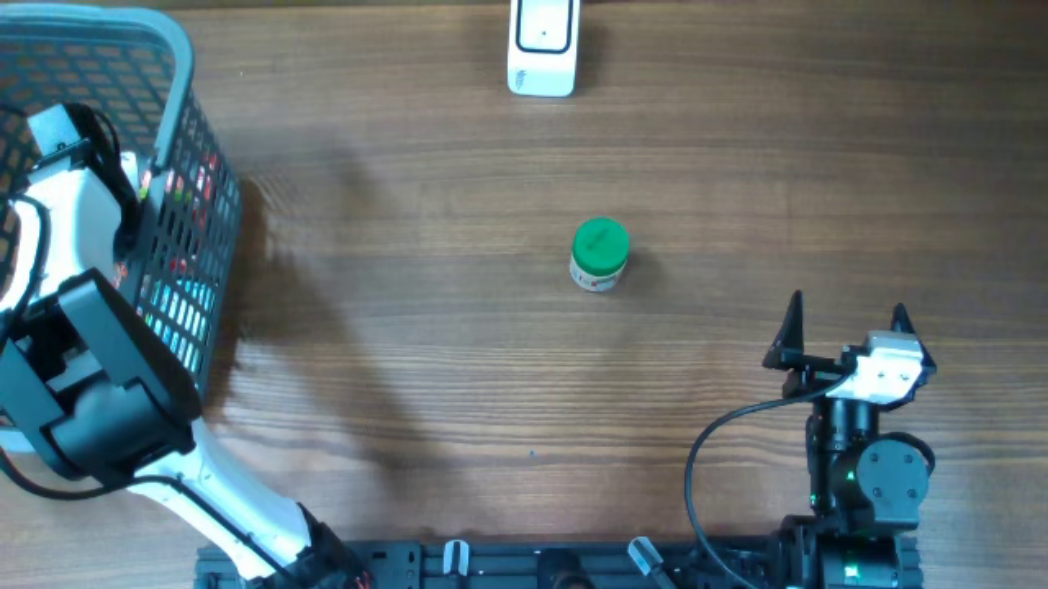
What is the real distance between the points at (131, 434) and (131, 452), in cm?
2.0
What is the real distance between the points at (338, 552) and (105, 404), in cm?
29.7
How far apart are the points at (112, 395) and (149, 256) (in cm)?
35.9
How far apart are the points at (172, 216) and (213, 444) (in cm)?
34.1
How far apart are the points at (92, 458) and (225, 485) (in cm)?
10.7
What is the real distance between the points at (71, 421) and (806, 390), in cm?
60.1
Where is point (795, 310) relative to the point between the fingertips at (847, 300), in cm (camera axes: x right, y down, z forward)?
-5.8, 0.9, -1.7
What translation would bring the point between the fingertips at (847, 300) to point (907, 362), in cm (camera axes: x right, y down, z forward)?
3.8, 5.8, -4.2
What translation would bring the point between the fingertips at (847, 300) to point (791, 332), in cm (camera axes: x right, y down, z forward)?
-6.8, 3.0, -3.5
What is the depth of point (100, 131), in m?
0.737
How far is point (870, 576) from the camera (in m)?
0.625
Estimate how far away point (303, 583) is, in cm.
69.2
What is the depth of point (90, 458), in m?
0.502
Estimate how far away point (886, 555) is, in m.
0.634
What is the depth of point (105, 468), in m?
0.512
